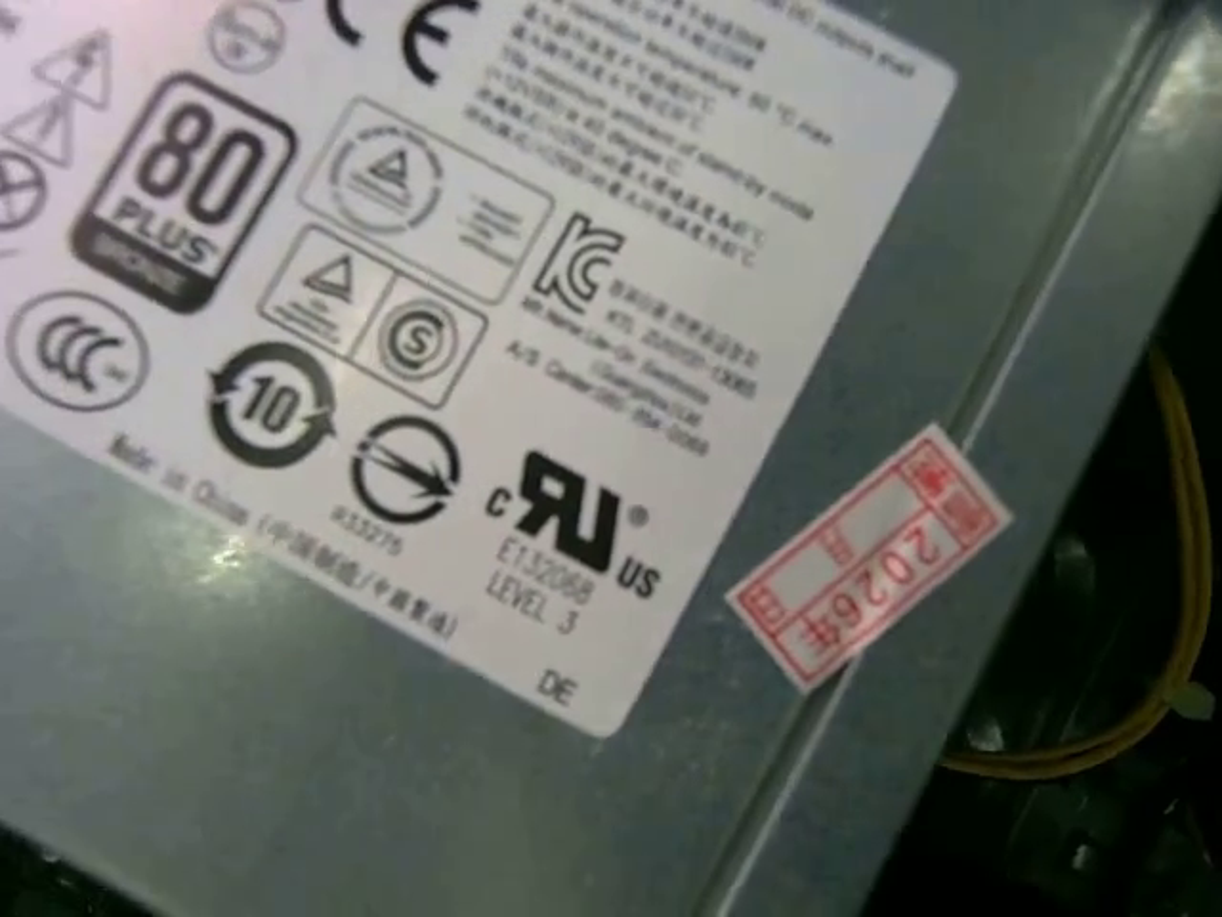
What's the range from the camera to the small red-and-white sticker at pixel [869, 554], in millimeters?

Roughly 41 mm.

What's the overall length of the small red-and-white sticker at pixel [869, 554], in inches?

Roughly 0.6 in.

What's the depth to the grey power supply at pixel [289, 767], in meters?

Roughly 0.040 m.

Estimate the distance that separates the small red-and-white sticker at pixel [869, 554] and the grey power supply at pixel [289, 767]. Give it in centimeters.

Roughly 3.3 cm.

